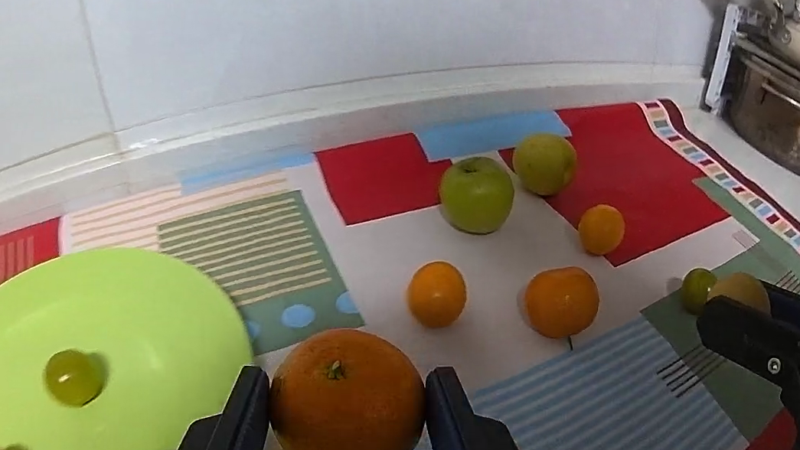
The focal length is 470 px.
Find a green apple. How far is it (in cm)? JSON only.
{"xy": [477, 190], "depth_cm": 28.1}
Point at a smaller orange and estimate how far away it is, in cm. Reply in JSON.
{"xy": [435, 289], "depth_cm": 23.6}
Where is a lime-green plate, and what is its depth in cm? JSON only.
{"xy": [171, 341], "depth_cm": 23.2}
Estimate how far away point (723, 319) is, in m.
0.12
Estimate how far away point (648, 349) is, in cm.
22.5
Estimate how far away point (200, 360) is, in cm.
21.8
